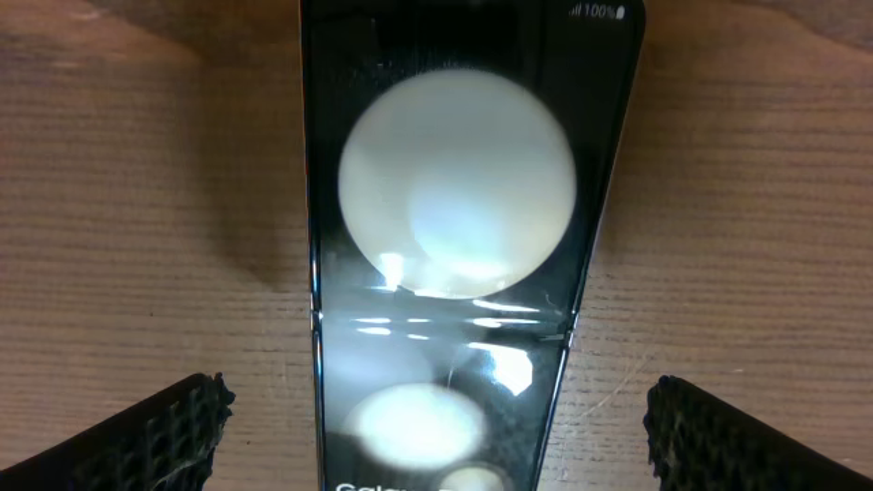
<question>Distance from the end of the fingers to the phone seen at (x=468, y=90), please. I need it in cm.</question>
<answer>around 6.7 centimetres</answer>
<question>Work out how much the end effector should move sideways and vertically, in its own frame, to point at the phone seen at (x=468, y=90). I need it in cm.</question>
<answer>0.7 centimetres right, 6.0 centimetres up</answer>
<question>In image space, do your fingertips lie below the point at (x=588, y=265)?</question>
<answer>yes</answer>
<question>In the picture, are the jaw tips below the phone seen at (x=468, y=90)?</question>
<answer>yes</answer>
